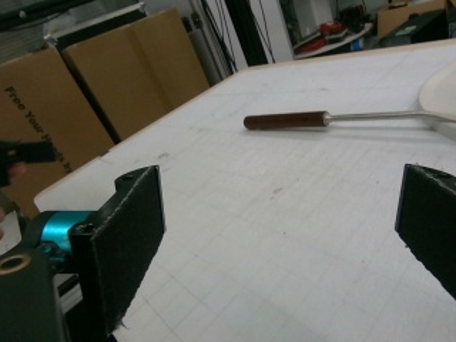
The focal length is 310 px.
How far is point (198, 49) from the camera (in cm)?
222.7
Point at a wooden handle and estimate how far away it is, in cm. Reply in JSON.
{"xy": [309, 118], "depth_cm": 33.7}
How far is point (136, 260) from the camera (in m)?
0.08
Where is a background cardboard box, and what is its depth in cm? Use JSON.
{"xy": [136, 66], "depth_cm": 192.3}
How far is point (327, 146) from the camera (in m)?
0.31
